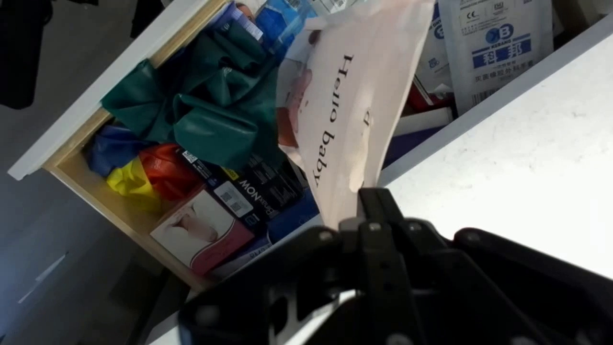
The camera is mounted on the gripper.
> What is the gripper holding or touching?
A pale pink "Hello baby" packet
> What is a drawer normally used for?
Storing things
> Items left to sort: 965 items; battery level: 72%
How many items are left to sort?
There are 965 items left to sort.
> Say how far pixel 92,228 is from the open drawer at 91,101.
152.1 cm
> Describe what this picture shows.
A black gripper is at a pale pink packet above an open drawer filled with boxes, packets and colorful stretchy-looking items, beside a white surface.
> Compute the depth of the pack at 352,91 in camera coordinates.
18.0 cm
